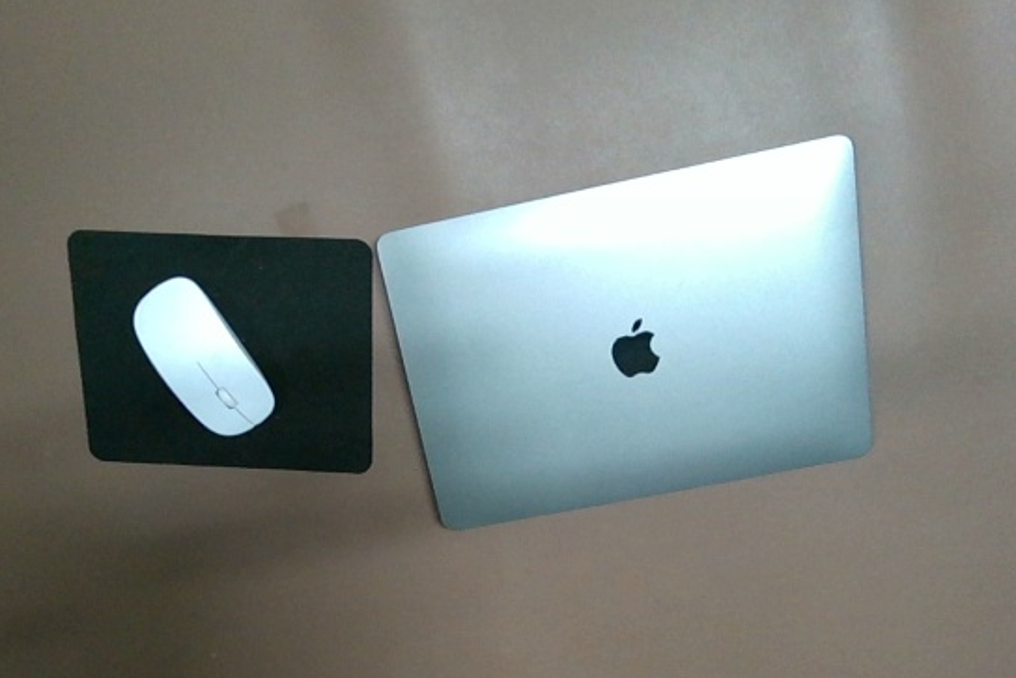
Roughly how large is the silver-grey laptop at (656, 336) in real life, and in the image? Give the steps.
Real size ~ 30.3 cm
Endpoints: (410, 388), (862, 293)
Size in pixels = sqrt((862 - 410)**2 + (388 - 293)**2) = 462 px
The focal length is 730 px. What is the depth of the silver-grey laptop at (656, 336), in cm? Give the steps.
Distance = focal length * real size / size in pixels = 730 * 30.3 / 462 = 47.9 cm
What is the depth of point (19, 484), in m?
0.53
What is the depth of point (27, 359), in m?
0.51
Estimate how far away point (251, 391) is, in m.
0.49
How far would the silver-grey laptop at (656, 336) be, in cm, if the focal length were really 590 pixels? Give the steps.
Distance = focal length * real size / size in pixels = 590 * 30.3 / 462 = 38.7 cm
